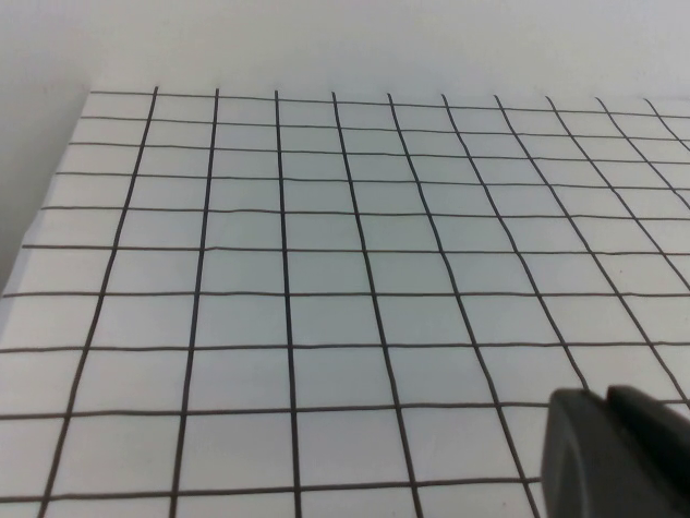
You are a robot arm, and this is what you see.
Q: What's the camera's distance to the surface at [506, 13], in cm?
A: It's roughly 37.1 cm from the lens.
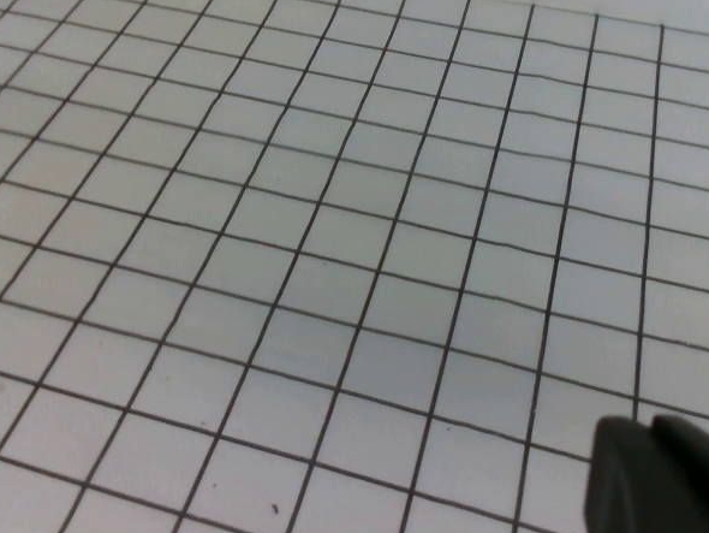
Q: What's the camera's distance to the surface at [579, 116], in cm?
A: It's roughly 48.5 cm from the lens.
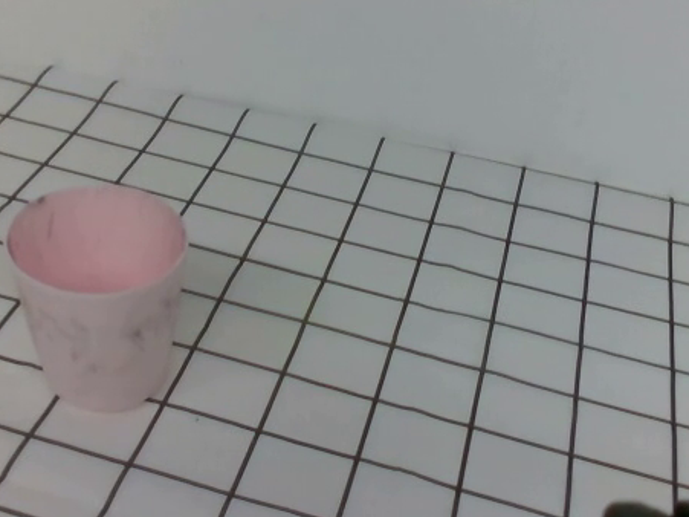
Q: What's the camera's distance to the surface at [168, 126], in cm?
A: It's roughly 60.2 cm from the lens.
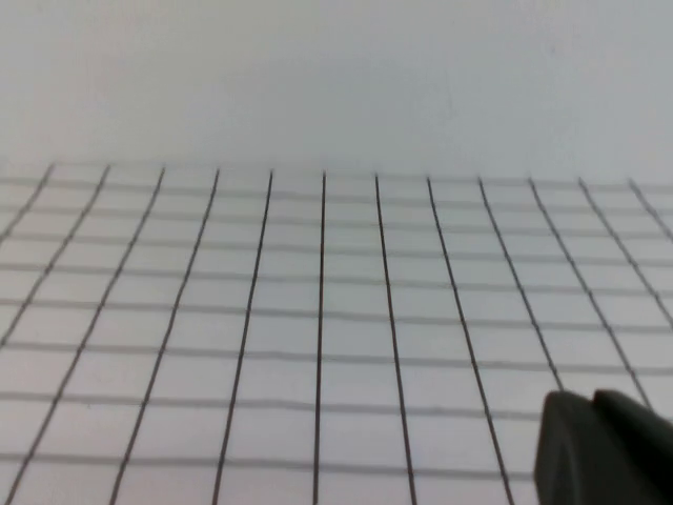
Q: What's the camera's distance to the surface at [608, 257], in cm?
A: It's roughly 50.6 cm from the lens.
